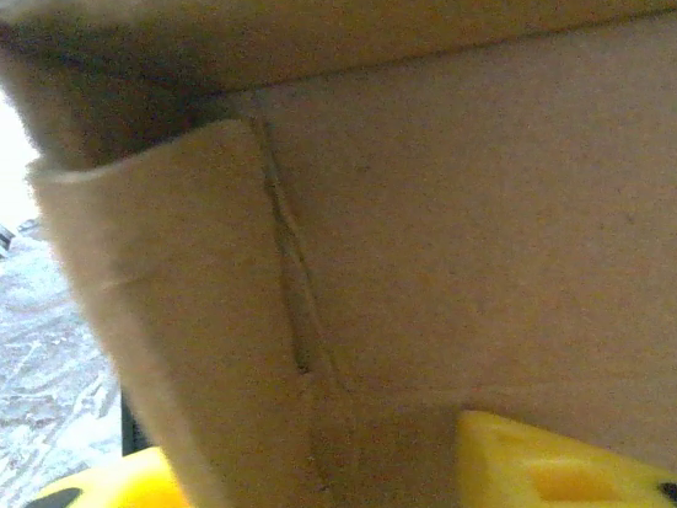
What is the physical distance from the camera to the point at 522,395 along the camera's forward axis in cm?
9.7

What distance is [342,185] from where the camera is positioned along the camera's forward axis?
0.260 feet

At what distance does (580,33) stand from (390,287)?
0.167ft

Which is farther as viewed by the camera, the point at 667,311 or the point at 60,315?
the point at 60,315

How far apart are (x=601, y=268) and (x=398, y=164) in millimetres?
45

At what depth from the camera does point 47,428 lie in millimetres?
438

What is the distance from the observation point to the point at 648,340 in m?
0.095

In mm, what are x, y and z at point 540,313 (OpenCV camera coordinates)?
(40, 12, 93)

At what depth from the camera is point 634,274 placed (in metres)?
0.090

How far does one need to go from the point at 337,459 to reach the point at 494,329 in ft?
0.131

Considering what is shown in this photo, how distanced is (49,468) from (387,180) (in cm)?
46.1

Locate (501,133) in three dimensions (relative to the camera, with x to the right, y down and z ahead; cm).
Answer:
(2.7, -2.0, 7.8)

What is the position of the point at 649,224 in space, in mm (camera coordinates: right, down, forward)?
(57, -5, 85)

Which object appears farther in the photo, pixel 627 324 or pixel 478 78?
pixel 627 324

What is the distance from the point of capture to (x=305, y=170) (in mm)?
77

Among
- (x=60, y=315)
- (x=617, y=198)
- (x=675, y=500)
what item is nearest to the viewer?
(x=675, y=500)

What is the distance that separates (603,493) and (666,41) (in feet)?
0.217

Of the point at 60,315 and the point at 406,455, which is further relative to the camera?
the point at 60,315

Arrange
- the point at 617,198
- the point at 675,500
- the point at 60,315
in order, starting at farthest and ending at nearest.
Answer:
the point at 60,315
the point at 617,198
the point at 675,500

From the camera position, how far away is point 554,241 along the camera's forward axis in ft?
0.286

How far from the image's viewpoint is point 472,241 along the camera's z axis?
8.7 cm

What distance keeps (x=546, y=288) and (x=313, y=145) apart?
52 millimetres

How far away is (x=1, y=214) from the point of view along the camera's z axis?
622mm
